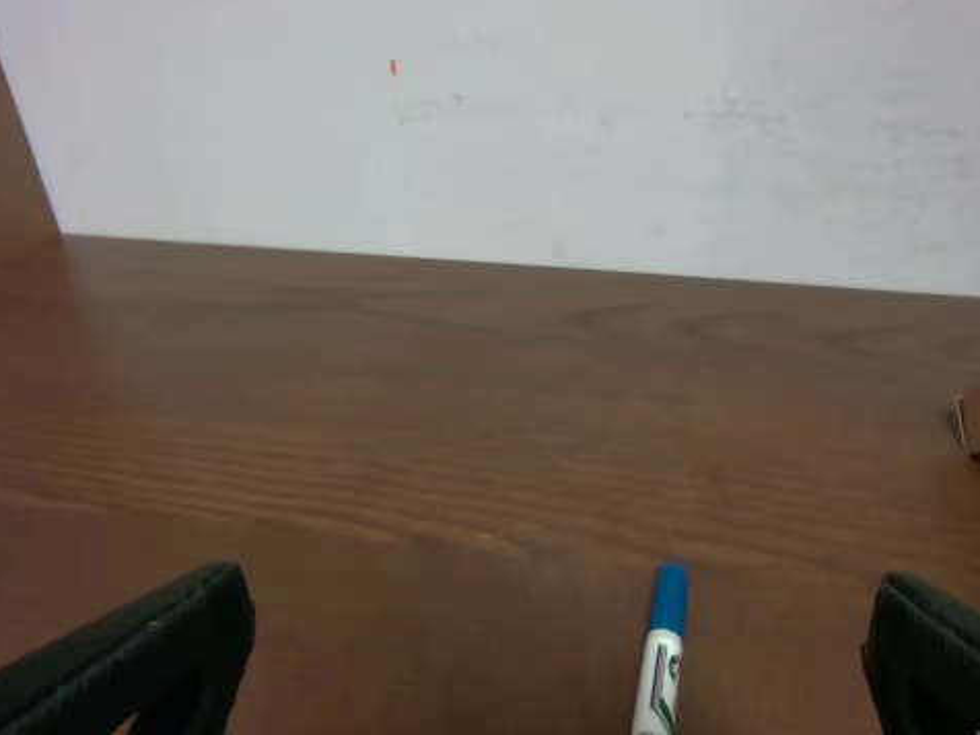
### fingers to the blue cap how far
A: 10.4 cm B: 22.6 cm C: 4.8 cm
B: 22.6 cm

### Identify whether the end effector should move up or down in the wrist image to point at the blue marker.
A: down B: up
A: down

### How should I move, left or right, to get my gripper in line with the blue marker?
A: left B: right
B: right

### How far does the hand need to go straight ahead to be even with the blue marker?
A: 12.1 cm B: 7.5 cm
A: 12.1 cm

